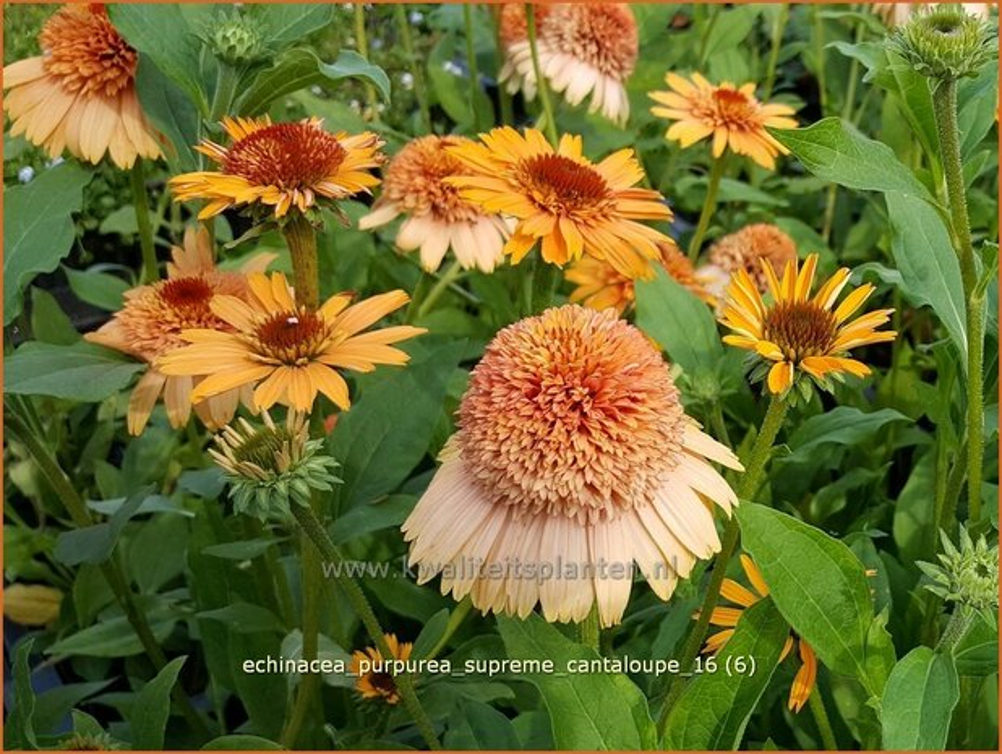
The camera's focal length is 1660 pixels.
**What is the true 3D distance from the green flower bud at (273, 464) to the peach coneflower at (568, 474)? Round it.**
About 0.08 m.

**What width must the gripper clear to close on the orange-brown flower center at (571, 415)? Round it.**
About 0.06 m.

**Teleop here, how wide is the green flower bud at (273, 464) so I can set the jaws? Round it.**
About 0.03 m.

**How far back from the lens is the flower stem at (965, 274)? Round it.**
About 0.47 m.

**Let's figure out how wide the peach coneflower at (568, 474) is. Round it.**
About 0.08 m.

